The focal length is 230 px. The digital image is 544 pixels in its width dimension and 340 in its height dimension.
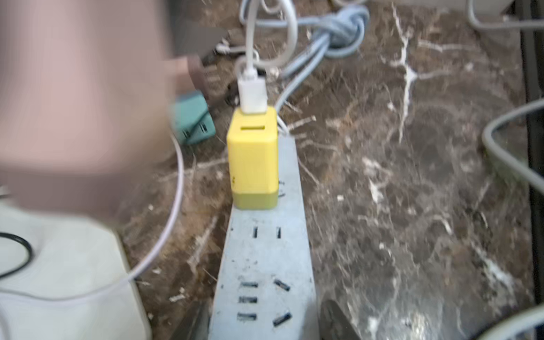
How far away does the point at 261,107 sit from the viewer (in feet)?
0.43

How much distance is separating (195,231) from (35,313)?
118 millimetres

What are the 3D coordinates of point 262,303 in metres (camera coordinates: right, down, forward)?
(-0.004, 0.051, 0.093)

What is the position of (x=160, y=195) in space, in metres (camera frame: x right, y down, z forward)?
(-0.105, 0.023, 0.217)

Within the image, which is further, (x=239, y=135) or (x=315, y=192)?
(x=315, y=192)

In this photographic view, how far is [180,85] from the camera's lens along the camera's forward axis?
0.859 feet

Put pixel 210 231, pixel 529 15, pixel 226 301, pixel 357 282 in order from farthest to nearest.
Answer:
pixel 529 15, pixel 210 231, pixel 357 282, pixel 226 301

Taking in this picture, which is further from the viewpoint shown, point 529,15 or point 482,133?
point 529,15

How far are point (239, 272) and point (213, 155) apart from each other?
153 mm

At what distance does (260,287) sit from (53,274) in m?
0.18

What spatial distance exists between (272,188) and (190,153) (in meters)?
0.14

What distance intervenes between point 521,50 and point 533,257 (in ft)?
0.84

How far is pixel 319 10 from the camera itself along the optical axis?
0.39 m

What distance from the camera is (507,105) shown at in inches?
9.92

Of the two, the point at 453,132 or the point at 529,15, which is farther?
the point at 529,15

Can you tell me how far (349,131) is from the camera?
24.6cm

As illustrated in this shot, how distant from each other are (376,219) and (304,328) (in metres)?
0.13

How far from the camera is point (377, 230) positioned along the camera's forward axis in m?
0.19

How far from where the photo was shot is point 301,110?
26.8cm

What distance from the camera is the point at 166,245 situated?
190 millimetres

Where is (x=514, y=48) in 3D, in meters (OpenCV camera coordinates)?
(0.290, -0.135, 0.301)

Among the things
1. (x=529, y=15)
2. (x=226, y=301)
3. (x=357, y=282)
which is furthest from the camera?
(x=529, y=15)

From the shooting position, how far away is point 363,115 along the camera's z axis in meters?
0.26
